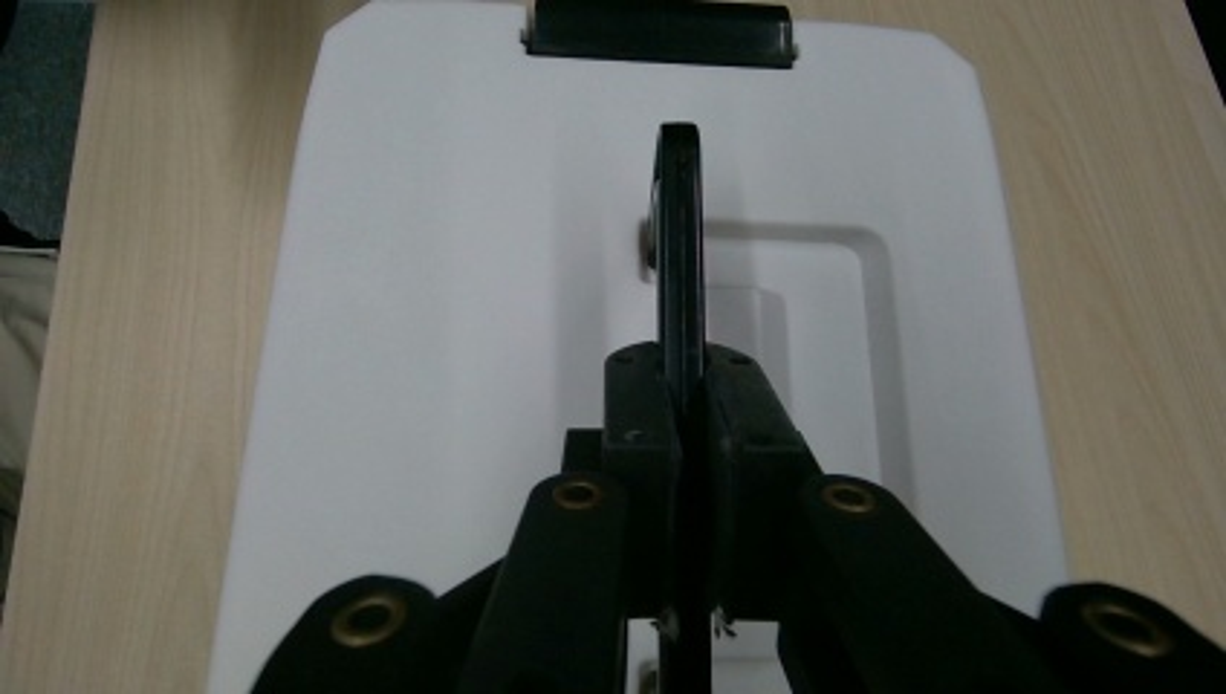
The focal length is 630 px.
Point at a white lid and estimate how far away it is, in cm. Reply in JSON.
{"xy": [435, 360], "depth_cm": 12.3}
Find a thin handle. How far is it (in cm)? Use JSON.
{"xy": [675, 247], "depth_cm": 10.3}
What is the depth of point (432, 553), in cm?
10.8
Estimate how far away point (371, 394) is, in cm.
11.9
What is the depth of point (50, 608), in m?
0.247
